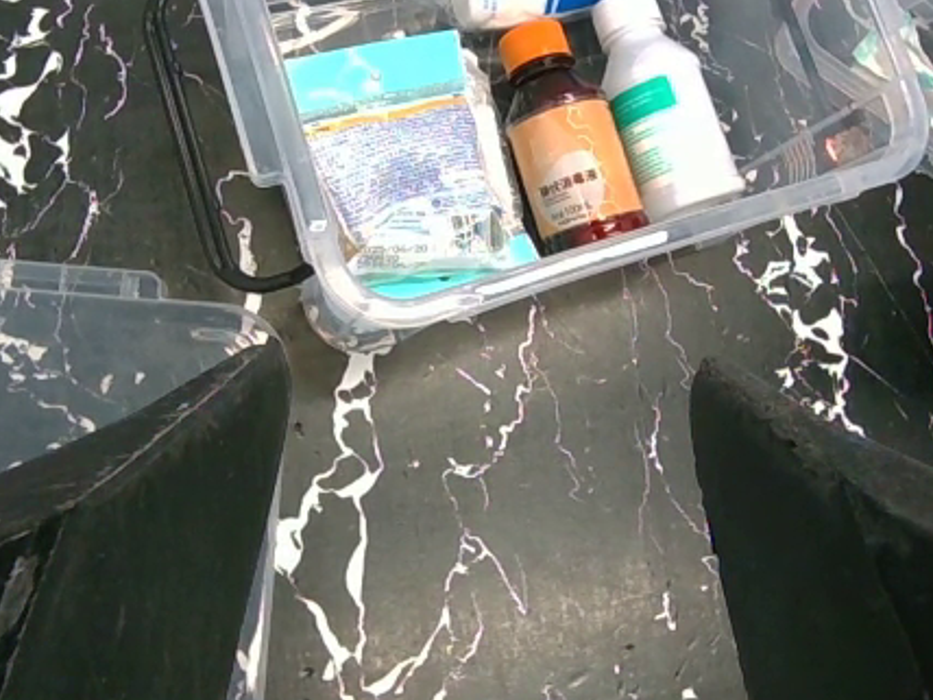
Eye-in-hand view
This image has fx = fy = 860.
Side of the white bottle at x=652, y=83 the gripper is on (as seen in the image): left
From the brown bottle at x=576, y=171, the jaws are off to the left as seen in the photo.
